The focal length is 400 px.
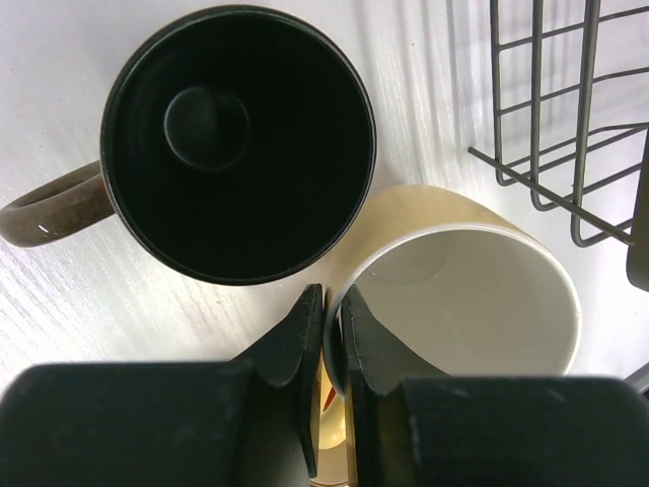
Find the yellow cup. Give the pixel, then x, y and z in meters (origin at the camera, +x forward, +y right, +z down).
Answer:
[477,294], at (0.169, 0.063, 0.022)

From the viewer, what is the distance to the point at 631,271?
143 millimetres

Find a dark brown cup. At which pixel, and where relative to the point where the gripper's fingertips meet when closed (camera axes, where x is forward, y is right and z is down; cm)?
(238, 142), offset (2.1, -4.0, -6.3)

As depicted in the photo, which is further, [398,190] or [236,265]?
[398,190]

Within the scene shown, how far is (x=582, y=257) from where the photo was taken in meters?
0.313

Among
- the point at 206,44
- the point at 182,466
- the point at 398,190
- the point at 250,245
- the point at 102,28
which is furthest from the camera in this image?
the point at 398,190

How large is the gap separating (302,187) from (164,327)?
0.361 feet

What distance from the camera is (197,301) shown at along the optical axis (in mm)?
193

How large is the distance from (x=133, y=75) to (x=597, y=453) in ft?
0.310

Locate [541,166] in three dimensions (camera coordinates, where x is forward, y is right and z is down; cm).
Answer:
(25.0, 13.4, -4.9)

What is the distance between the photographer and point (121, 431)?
1.20 inches

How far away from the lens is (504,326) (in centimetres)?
15.4

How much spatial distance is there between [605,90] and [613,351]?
10.87 inches

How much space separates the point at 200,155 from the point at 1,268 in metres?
0.089

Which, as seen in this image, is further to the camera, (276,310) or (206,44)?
(276,310)

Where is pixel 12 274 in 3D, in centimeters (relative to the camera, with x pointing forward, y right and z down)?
(15.7, -12.7, 1.2)

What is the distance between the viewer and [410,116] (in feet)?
0.668

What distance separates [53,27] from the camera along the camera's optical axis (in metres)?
0.135

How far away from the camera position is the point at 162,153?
0.491ft
